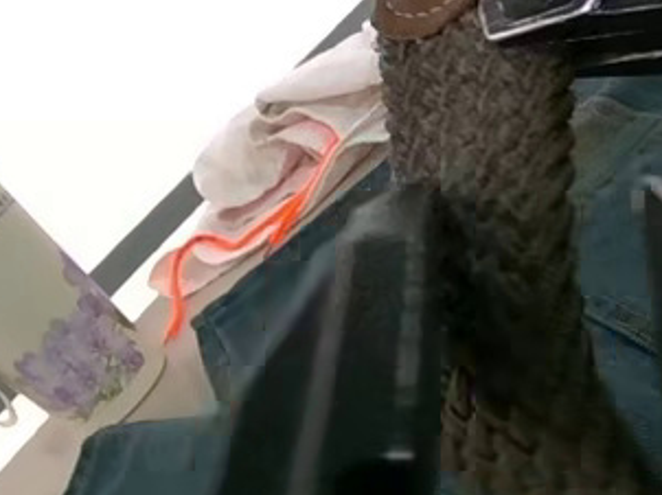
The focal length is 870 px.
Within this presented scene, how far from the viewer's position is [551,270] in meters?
0.098

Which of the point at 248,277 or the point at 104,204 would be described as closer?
the point at 248,277

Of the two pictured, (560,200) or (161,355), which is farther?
(161,355)

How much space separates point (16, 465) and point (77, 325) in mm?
131

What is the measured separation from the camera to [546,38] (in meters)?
0.097

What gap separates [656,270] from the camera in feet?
0.305

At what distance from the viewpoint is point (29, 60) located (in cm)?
84.8

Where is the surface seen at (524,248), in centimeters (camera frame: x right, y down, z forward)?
(2.2, 0.0, 9.9)

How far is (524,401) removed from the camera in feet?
0.327

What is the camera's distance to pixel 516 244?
99 millimetres

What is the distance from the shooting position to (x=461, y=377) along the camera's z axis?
10.5cm

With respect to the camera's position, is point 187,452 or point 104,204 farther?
point 104,204

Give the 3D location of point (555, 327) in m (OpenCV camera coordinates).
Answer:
(0.026, 0.009, 0.098)

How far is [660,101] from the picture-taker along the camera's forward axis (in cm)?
34.7

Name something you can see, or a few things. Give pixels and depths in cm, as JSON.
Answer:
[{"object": "braided belt", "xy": [489, 200], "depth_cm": 10.2}]

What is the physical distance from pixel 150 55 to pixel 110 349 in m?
0.459

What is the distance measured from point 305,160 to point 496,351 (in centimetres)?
52.7

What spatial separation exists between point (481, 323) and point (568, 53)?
34 millimetres
